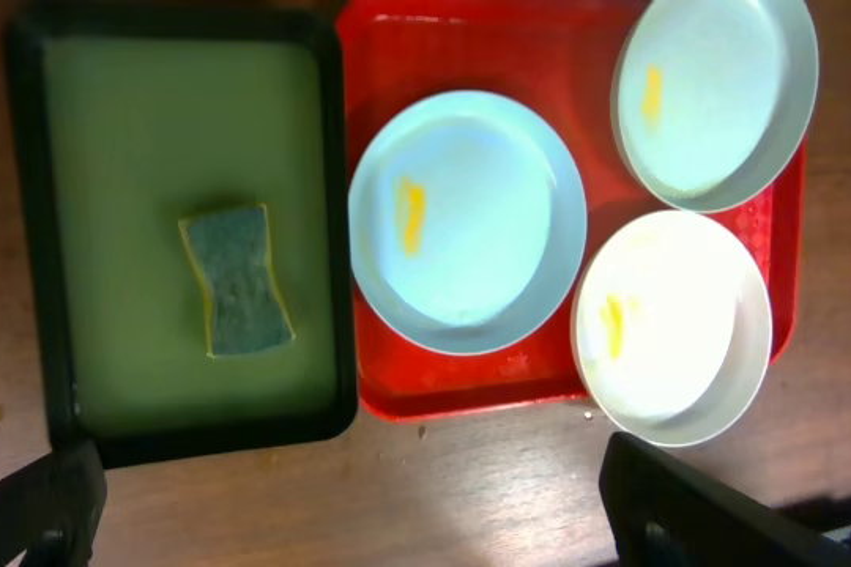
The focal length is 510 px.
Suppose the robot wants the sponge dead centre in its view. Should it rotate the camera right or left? Left
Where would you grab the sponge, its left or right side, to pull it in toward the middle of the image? Right
